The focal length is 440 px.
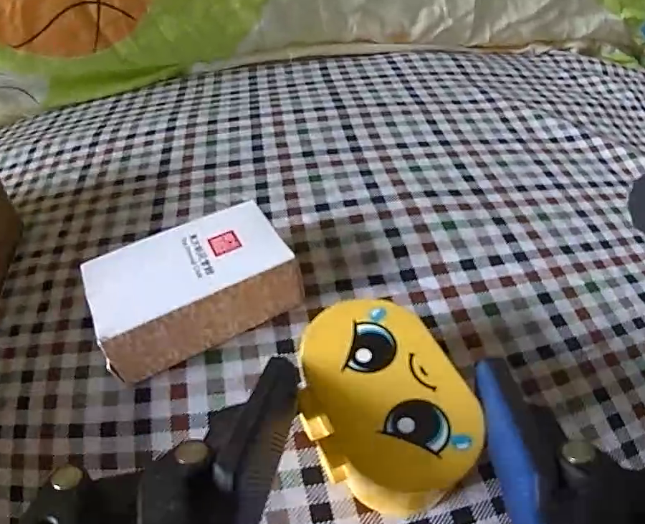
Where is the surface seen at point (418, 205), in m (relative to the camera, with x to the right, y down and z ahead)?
(0.046, -0.027, 0.206)

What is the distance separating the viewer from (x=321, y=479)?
0.402ft

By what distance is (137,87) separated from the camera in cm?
31.4

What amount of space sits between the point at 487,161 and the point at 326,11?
173 mm

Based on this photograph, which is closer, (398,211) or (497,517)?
(497,517)

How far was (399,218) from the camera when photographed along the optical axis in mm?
200

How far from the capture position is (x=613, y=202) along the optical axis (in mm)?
212

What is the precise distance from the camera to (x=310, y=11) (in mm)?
291

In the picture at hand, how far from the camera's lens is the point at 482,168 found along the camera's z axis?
0.759 ft

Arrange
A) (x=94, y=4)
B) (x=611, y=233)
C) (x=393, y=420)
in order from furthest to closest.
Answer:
1. (x=94, y=4)
2. (x=611, y=233)
3. (x=393, y=420)

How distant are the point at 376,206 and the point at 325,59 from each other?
0.186 m

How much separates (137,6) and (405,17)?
0.209m

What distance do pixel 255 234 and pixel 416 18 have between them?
0.263m

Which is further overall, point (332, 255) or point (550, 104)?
point (550, 104)

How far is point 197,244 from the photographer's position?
0.514ft

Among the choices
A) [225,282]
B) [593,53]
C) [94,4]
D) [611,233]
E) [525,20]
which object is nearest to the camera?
[225,282]

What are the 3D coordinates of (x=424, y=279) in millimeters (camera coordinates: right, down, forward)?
(42, 7, 177)

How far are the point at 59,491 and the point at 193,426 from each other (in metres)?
0.070

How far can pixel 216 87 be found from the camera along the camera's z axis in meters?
0.305

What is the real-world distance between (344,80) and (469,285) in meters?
0.201

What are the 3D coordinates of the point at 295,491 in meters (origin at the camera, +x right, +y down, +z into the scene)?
(-0.010, 0.069, 0.120)

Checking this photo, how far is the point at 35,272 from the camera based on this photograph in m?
0.184

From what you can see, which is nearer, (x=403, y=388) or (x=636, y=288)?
(x=403, y=388)
